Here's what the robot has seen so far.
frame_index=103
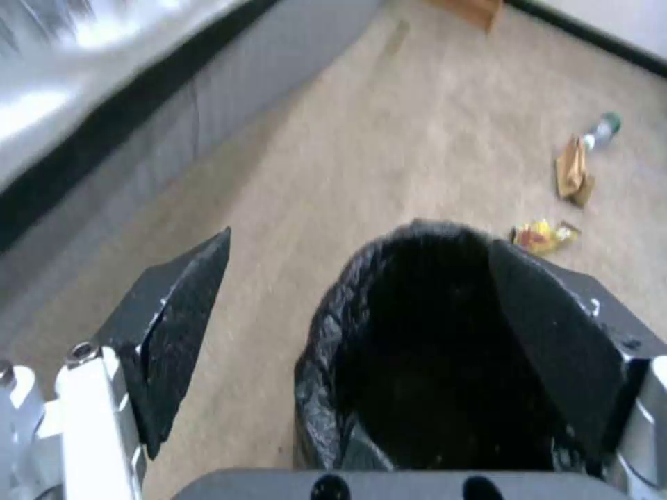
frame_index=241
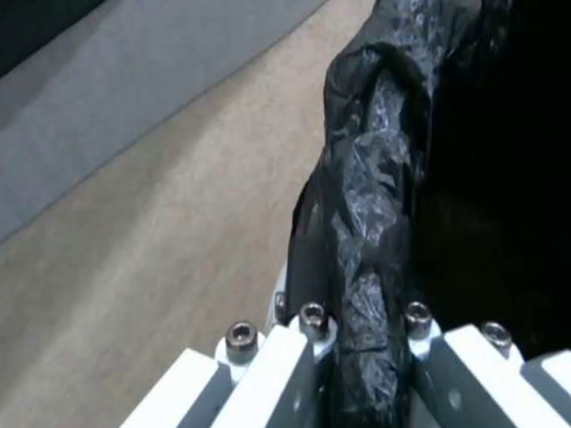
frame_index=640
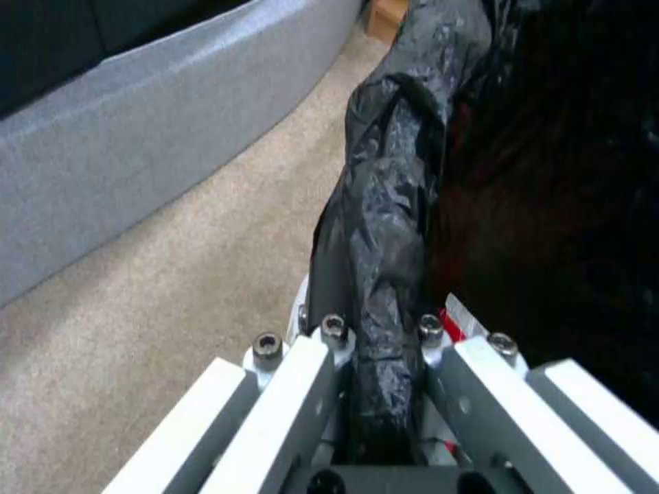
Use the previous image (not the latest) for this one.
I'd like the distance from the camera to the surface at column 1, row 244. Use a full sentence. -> Seen from the camera, the surface at column 1, row 244 lies at a depth of 18.6 inches.
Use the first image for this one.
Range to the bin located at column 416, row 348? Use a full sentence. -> The estimated depth of the bin located at column 416, row 348 from the camera is 16.1 inches.
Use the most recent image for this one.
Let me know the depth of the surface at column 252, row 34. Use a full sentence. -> The surface at column 252, row 34 is at a depth of 20.1 inches.
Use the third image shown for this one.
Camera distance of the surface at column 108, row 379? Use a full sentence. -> From where the picture was taken, the surface at column 108, row 379 is about 16.2 inches away.
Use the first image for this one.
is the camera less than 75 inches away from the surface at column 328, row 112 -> yes
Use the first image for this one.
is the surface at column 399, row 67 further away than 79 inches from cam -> no
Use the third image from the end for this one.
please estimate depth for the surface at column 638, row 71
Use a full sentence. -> The distance between the lens and the surface at column 638, row 71 is 55.4 inches.
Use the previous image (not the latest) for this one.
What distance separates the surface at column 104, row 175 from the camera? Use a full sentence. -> The photo places the surface at column 104, row 175 at a depth of 21.0 inches.
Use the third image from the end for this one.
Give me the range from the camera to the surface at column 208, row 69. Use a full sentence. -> The depth of the surface at column 208, row 69 is 23.4 inches.
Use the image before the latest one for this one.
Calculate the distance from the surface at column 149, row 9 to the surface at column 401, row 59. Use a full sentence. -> The estimated distance from the surface at column 401, row 59 to the surface at column 149, row 9 is 16.8 inches.
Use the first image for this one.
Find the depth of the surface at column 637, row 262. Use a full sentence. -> By my estimate, the surface at column 637, row 262 is 31.7 inches from the camera.
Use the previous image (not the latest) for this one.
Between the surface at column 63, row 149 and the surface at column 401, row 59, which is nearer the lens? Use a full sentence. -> Out of the surface at column 401, row 59 and the surface at column 63, row 149, closest to the camera is the surface at column 401, row 59.
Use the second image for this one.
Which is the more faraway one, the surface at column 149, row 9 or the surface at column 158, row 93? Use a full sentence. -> Between the surface at column 149, row 9 and the surface at column 158, row 93, the more distant from the lens is the surface at column 158, row 93.
